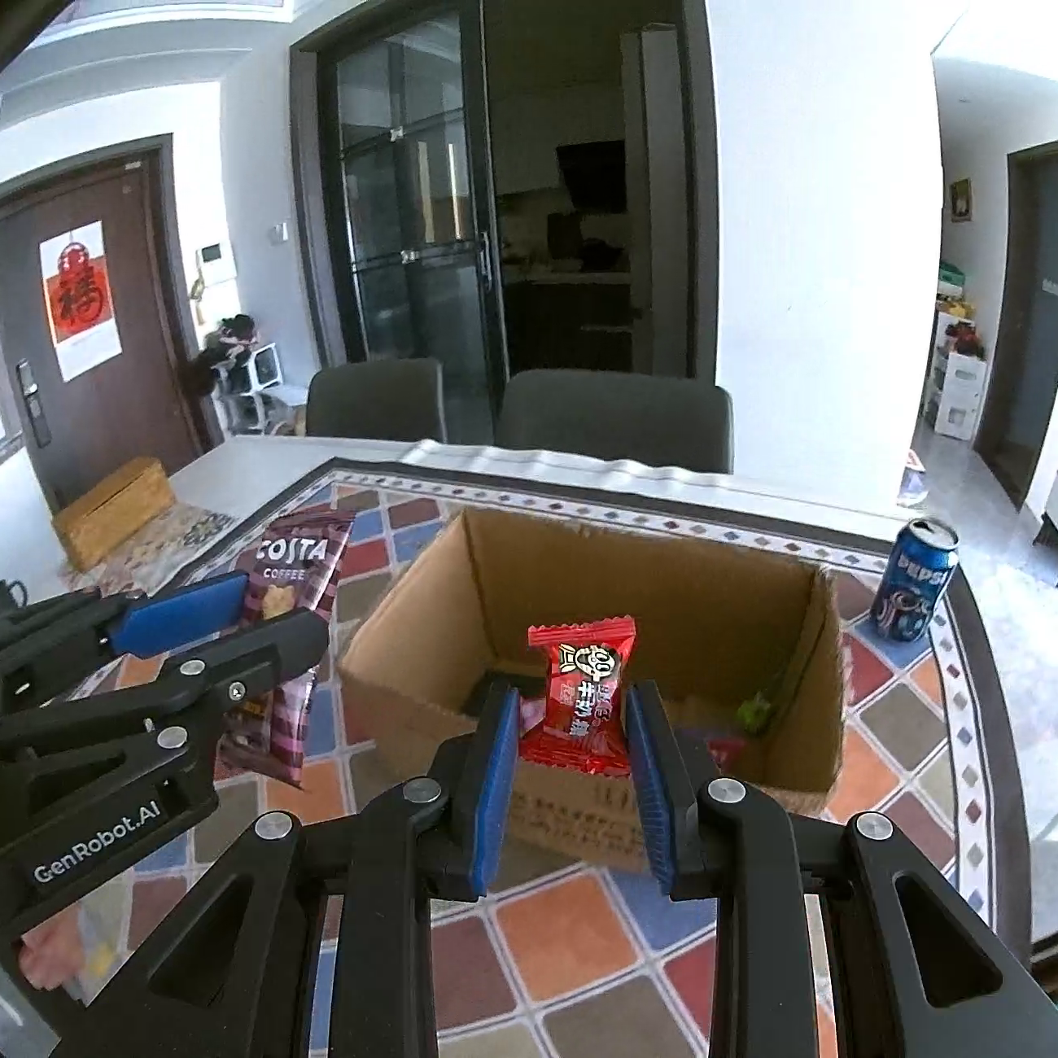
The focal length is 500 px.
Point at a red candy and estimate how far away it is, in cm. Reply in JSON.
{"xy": [580, 732], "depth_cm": 11.0}
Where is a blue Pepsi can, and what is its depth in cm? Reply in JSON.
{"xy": [924, 556], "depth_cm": 34.2}
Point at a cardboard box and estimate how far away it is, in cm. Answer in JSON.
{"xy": [725, 618], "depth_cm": 29.9}
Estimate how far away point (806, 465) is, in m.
1.340
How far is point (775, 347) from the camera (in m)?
1.178
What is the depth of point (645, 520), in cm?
58.5
